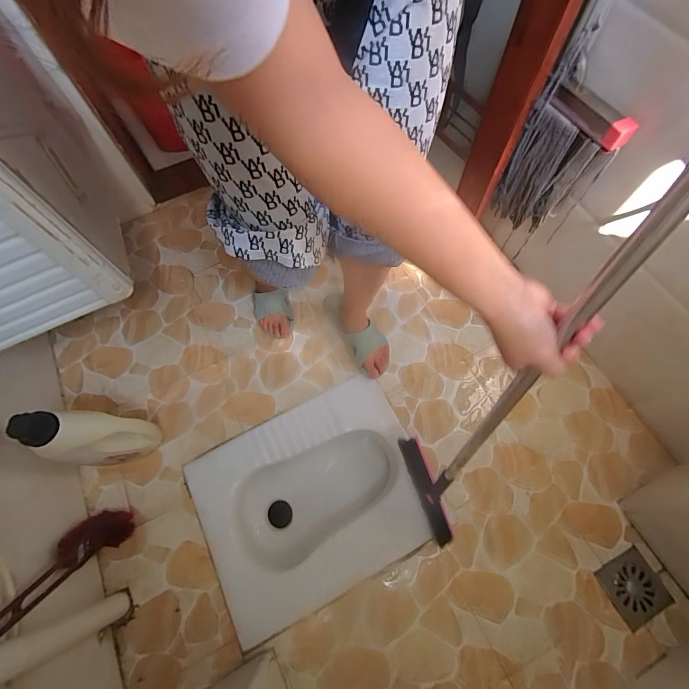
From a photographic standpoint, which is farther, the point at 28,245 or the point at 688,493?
the point at 688,493

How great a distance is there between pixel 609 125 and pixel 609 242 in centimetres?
23.8

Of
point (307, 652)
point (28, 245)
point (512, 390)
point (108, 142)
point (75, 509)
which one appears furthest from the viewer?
point (108, 142)

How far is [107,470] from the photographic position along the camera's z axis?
83.5 cm

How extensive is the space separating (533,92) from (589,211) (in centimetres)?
28.0

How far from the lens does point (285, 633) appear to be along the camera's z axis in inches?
27.90

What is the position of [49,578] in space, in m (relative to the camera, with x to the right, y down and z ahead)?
(-0.508, 0.403, 0.601)

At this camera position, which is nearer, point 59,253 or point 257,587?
point 59,253

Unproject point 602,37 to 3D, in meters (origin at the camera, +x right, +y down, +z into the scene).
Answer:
(0.431, -0.513, 0.584)

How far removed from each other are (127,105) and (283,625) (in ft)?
4.772

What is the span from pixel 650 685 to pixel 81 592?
117.7 centimetres

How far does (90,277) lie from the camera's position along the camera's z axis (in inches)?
21.62

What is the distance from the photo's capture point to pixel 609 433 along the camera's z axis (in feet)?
2.804

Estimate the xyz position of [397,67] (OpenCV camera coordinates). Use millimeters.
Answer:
(59, -308, 388)

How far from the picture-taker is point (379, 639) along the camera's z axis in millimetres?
706

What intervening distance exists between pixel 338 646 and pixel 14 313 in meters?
0.838

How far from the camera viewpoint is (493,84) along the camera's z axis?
66.1 cm

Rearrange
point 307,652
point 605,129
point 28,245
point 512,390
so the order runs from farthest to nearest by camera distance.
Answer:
point 307,652, point 605,129, point 28,245, point 512,390

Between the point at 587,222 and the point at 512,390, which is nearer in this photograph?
the point at 512,390

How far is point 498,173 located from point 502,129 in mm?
107

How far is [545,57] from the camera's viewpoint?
0.563 metres

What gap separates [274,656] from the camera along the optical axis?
0.692 meters

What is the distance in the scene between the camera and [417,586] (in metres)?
0.748
